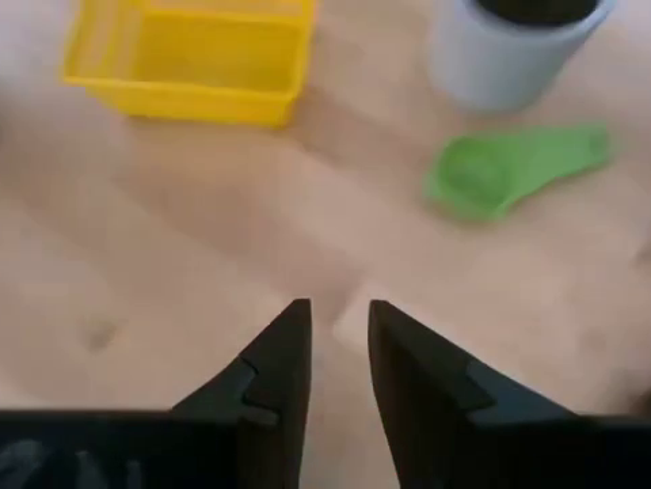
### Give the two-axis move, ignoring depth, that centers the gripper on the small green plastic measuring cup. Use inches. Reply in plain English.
Move 4.4 in to the right and 0.1 in up.

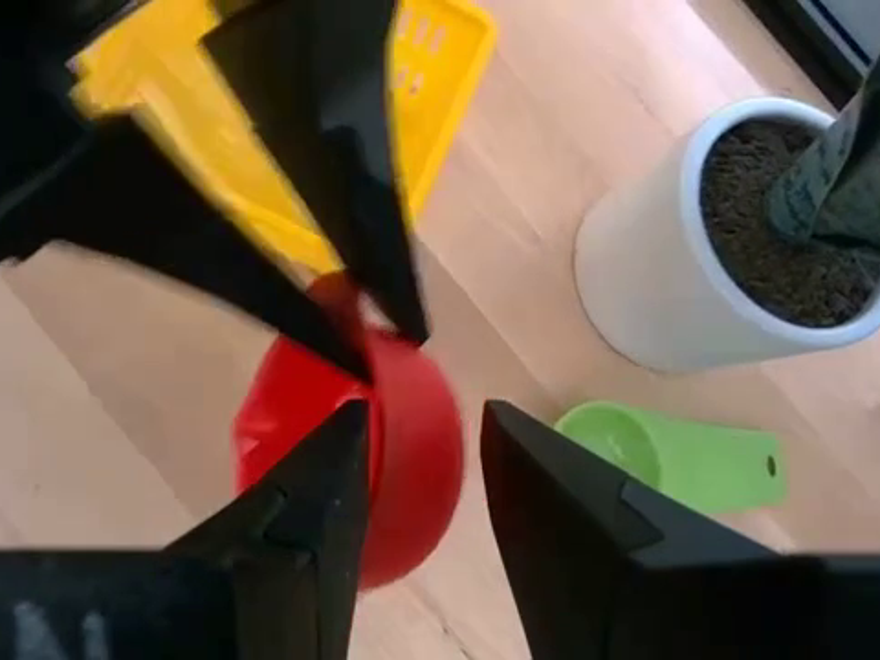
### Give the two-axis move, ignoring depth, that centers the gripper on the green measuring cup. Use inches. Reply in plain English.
Move 5.0 in to the right and 3.3 in down.

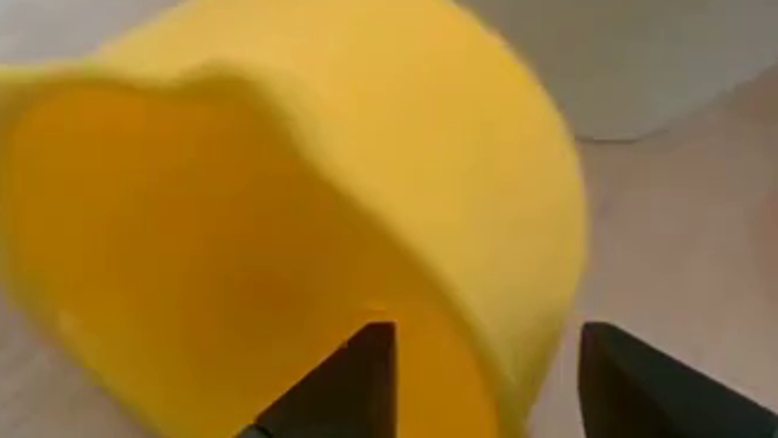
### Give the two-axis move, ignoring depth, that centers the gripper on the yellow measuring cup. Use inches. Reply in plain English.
Move 0.6 in to the left and 1.4 in up.

